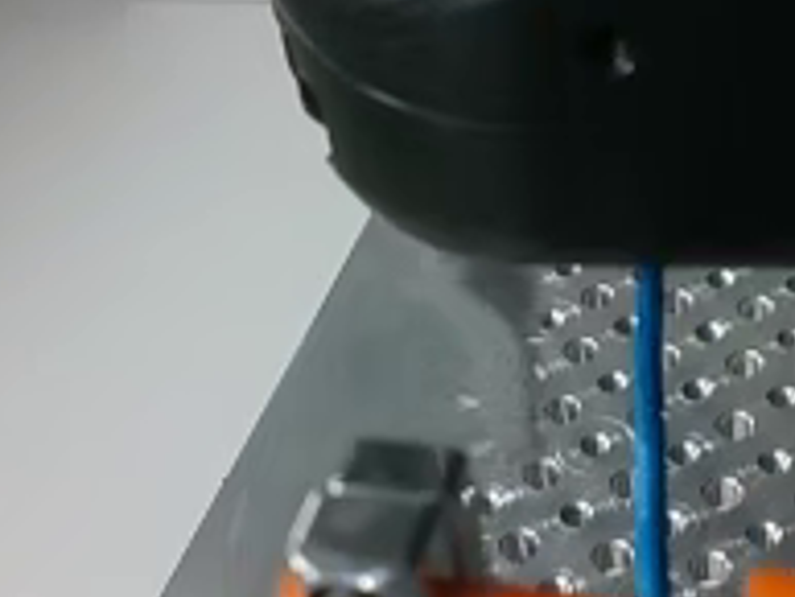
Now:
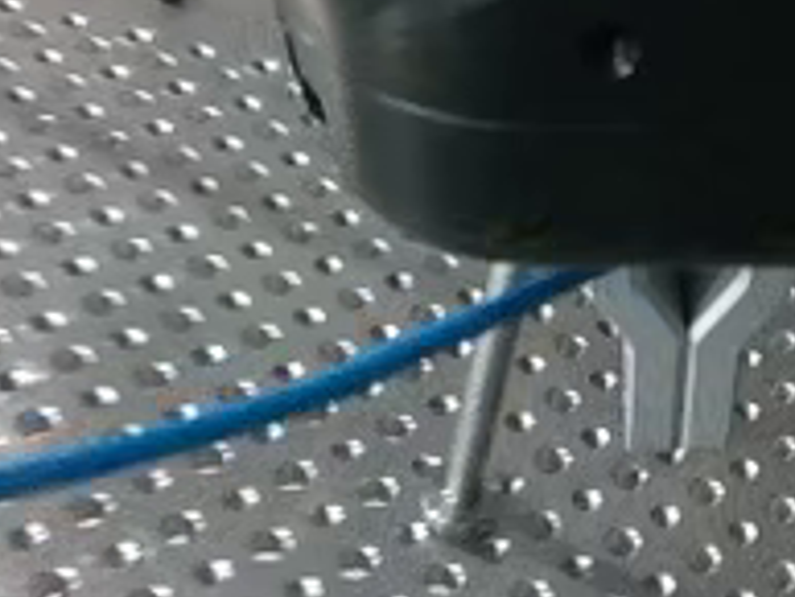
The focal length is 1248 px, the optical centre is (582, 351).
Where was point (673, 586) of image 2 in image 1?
out of view
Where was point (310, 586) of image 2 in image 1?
out of view
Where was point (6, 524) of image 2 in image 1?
out of view
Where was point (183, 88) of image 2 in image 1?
out of view
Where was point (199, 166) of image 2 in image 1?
out of view
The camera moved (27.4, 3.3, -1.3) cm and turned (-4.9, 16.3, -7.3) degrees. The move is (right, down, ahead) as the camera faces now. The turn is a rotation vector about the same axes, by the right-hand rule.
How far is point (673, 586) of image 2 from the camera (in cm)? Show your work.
Same point in image 1: out of view, so can't triangulate
Estimated depth ≈ 29.8 cm
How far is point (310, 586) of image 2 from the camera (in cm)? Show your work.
Same point in image 1: out of view, so can't triangulate
Estimated depth ≈ 27.8 cm
